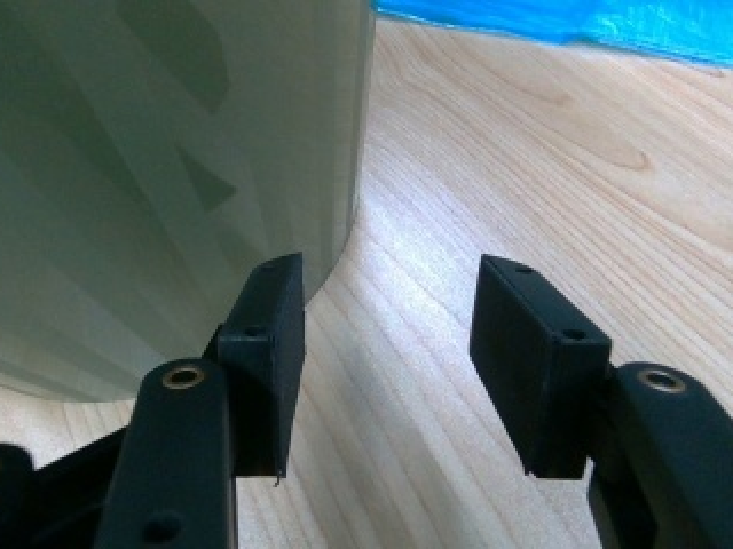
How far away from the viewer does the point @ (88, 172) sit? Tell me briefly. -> It's roughly 0.079 m from the lens.
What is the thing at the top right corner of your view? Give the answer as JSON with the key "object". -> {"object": "something made of shiny blue plastic, only partly in view"}
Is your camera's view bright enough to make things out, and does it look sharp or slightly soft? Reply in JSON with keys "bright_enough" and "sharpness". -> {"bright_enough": true, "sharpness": "slightly soft"}
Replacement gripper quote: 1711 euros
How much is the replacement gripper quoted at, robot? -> 1711 euros
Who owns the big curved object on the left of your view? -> Can't tell from the photo.
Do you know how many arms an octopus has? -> Eight
